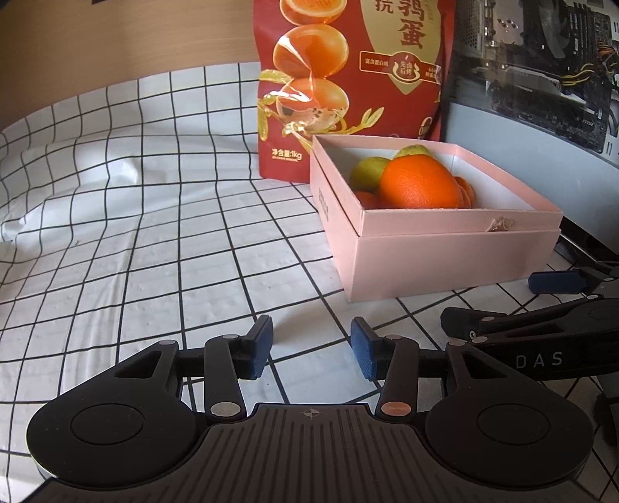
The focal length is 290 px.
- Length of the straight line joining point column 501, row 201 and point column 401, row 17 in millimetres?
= 247
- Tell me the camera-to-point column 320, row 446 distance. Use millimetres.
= 50
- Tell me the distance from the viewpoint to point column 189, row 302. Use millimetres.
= 187
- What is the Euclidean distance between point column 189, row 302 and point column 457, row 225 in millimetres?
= 185
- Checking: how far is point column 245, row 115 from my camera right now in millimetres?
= 365
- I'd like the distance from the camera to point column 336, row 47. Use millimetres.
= 264
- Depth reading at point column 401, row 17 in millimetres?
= 245
